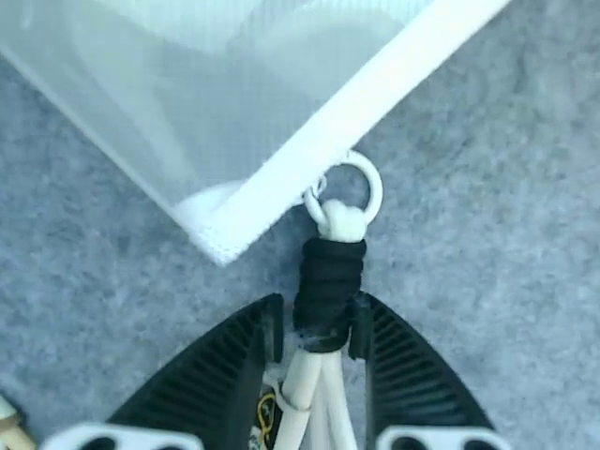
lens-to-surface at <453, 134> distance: 4.6 inches.
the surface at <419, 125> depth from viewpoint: 4.6 inches.
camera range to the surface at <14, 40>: 4.3 inches.
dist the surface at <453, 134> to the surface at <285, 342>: 3.0 inches.
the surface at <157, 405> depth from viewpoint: 3.2 inches.
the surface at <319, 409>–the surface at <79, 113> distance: 4.1 inches.
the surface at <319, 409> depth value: 4.5 inches.
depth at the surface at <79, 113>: 4.6 inches.
